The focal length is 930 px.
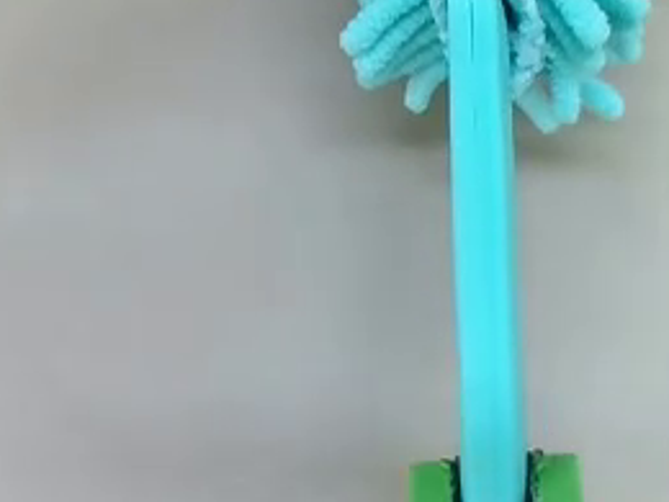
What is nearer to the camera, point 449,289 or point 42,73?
point 449,289

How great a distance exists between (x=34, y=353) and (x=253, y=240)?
0.071m

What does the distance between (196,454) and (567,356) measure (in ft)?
0.343

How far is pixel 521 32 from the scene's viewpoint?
0.592 ft

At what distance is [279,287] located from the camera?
0.258 m

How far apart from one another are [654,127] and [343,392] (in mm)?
119

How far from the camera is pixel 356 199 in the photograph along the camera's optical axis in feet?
0.860

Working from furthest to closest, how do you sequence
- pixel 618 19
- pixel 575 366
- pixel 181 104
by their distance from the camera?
pixel 181 104 > pixel 575 366 > pixel 618 19

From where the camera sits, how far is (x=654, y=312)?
0.250 metres

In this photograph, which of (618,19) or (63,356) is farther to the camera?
(63,356)

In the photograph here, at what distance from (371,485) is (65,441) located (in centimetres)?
8.6

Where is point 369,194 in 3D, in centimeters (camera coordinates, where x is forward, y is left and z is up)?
(26.2, -1.0, 1.6)

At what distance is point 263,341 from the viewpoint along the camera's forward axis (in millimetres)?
255

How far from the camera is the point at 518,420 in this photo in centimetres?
14.4

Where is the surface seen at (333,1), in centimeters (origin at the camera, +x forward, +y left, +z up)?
(27.6, 0.1, 7.5)

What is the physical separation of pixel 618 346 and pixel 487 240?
0.114m

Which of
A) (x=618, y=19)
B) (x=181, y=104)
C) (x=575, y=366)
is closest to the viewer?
(x=618, y=19)

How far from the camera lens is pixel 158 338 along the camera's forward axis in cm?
25.7

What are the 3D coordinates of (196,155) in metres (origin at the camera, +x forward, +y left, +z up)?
(0.268, 0.040, 0.027)

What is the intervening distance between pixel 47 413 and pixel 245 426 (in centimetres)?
5.7

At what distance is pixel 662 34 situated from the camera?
268mm

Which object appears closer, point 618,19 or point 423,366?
point 618,19

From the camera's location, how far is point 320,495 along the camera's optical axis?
0.804 ft
